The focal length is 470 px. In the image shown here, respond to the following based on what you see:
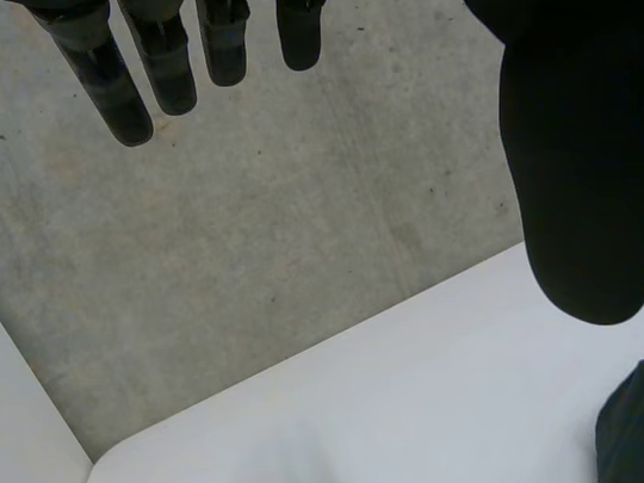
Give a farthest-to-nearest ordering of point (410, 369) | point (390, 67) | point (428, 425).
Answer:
point (390, 67) → point (410, 369) → point (428, 425)

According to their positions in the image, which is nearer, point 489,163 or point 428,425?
point 428,425

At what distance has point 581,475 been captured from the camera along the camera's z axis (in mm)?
367

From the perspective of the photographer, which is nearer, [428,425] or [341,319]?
[428,425]

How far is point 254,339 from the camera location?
73.9 cm

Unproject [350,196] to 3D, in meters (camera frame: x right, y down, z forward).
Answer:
(0.044, -0.071, 0.738)

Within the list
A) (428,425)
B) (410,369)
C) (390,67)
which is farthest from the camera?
(390,67)

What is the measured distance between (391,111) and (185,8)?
12.98 inches

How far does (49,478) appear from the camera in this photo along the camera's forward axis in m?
0.577

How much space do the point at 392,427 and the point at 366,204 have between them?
1.165 feet

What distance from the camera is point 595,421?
40.8 centimetres

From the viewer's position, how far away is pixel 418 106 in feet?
2.425

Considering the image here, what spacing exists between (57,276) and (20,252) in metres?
0.057

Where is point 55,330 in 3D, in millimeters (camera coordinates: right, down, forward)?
(-386, 130, 666)

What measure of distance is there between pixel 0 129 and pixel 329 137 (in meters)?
0.448

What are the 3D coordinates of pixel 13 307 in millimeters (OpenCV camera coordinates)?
(-434, 93, 647)

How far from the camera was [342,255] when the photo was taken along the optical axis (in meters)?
0.752

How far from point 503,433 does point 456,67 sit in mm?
550

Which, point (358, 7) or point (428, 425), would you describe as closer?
point (428, 425)

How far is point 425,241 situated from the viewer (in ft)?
2.566

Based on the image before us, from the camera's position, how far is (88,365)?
68.5 centimetres

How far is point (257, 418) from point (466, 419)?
0.288 metres

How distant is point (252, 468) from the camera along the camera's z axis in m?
0.537
